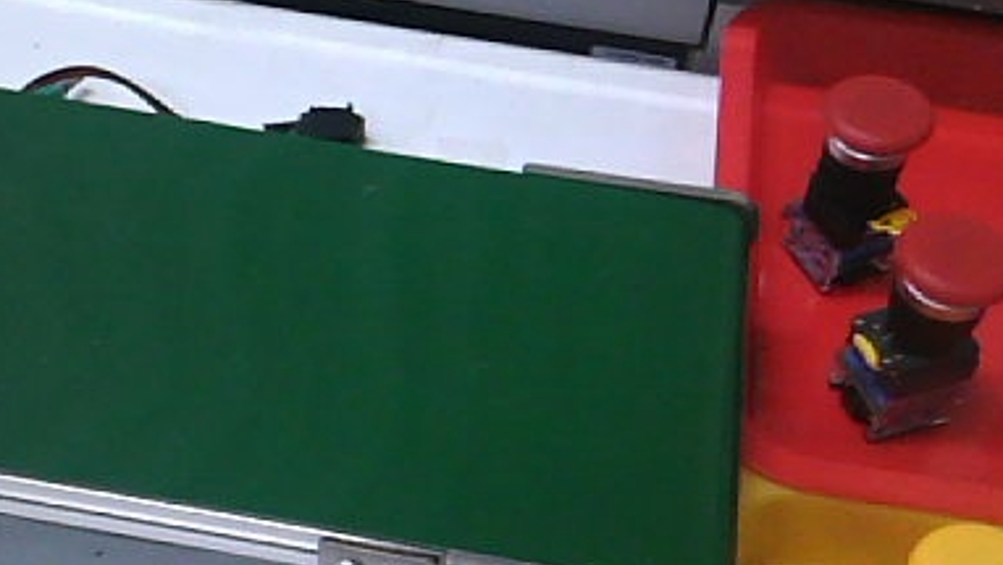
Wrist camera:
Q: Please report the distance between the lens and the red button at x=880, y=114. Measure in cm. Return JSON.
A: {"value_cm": 44.2}
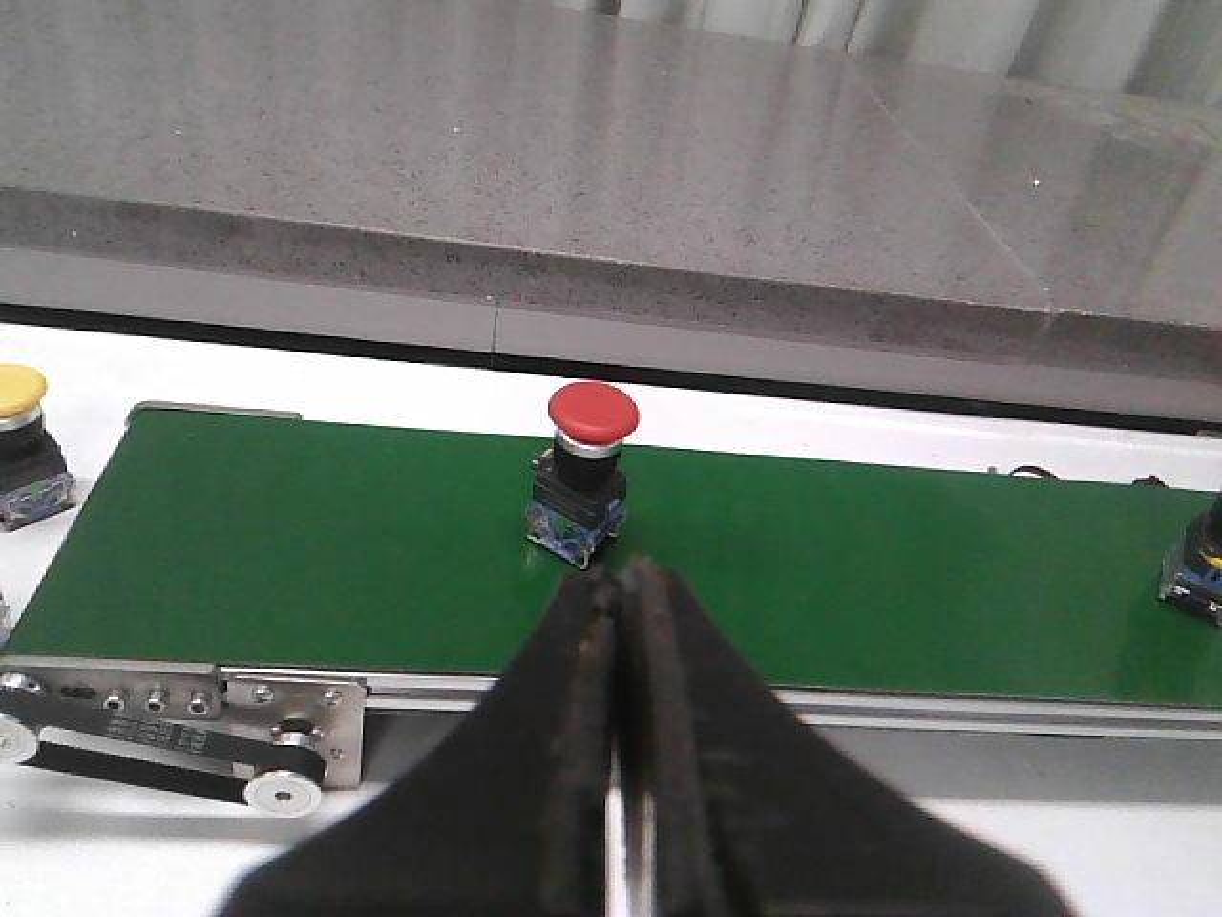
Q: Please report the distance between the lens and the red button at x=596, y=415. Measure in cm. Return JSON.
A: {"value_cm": 37.5}
